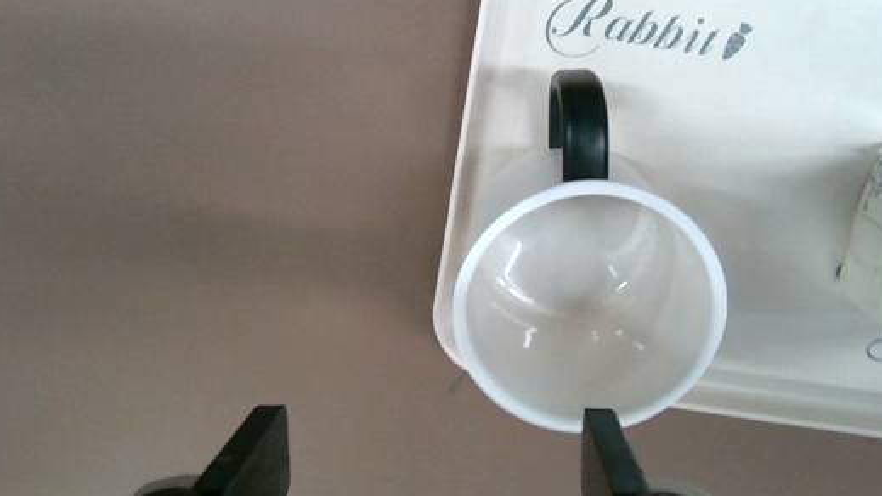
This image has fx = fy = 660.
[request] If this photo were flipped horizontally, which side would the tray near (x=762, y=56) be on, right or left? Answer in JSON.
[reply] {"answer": "left"}
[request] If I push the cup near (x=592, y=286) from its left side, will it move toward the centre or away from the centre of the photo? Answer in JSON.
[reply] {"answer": "away from the centre"}
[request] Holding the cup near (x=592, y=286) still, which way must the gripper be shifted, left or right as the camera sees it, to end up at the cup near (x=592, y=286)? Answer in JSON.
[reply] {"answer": "right"}
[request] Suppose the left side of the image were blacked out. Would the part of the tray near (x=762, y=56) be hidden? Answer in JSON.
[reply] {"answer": "no"}
